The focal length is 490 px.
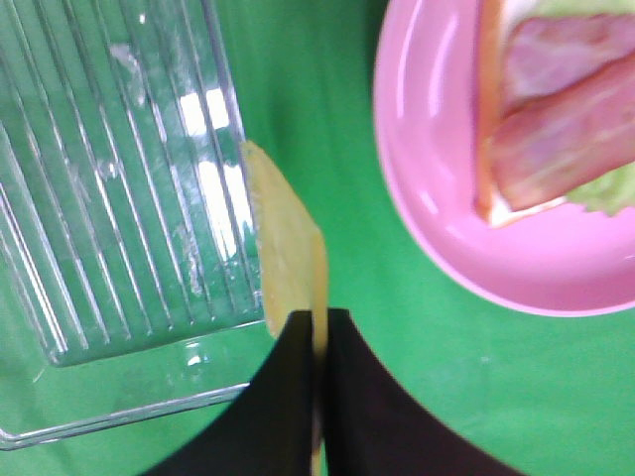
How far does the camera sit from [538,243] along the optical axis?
0.25 meters

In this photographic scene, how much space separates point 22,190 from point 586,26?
0.827ft

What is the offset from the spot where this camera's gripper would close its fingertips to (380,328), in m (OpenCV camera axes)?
(0.036, 0.030, 0.148)

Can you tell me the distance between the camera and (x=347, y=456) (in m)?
0.07

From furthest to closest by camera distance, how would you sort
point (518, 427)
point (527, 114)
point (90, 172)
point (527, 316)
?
point (518, 427) → point (527, 316) → point (90, 172) → point (527, 114)

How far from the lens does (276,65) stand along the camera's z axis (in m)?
0.22

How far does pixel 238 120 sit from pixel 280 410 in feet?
0.56

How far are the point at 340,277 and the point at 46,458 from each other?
0.19m

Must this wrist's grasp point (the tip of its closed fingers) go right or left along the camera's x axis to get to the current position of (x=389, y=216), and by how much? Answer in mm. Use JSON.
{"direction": "right", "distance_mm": 38}

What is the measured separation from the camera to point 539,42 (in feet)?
0.63

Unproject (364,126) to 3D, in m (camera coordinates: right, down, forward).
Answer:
(0.023, -0.043, 0.232)

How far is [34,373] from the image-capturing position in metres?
0.26

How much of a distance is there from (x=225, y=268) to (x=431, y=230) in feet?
0.34

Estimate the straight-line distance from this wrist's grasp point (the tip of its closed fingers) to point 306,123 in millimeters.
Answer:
132

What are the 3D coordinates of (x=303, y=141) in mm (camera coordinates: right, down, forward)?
(-6, -35, 232)

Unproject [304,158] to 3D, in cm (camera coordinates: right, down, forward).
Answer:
(-0.5, -2.8, 23.5)

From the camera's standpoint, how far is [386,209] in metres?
0.25

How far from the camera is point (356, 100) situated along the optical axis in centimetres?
22.8

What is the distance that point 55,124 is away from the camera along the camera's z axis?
221 millimetres

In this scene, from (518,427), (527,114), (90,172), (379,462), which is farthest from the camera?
(518,427)

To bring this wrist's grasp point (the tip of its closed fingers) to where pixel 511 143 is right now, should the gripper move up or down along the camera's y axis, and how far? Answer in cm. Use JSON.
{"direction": "up", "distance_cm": 6.2}

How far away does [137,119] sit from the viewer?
0.731 ft

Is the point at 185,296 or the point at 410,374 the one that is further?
the point at 410,374

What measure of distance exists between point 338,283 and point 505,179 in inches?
3.85

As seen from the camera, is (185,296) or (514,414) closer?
(185,296)

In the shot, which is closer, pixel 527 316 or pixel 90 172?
pixel 90 172

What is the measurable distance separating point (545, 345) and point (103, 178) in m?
0.25
